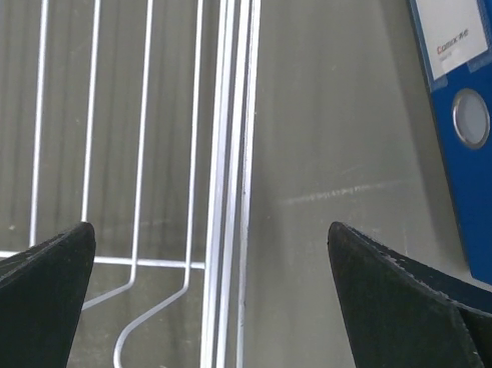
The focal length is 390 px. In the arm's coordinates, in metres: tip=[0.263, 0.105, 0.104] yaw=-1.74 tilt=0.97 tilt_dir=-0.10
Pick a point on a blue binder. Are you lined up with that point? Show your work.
Blue binder: pixel (486, 98)
Going straight down, the gripper lands at: (228, 224)
Gap right in the image ≈ 0.123 m
Gap up in the image ≈ 0.060 m
Image right, in the arm's axes = (cos(yaw), sin(yaw)) = (cos(-1.74), sin(-1.74)) = (-0.168, -0.986)
Image up, in the arm's axes = (-sin(yaw), cos(yaw)) = (0.986, -0.168)
Move = gap right × image right + gap up × image up = 0.123 × (-0.168, -0.986) + 0.060 × (0.986, -0.168) = (0.038, -0.131) m
Target = tip + move = (0.263, 0.105) + (0.038, -0.131) = (0.301, -0.026) m
Length of the move = √(0.038² + (-0.131)²) = 0.136 m
Lined up (within 0.02 m)? 0.136 ≥ 0.02, so no
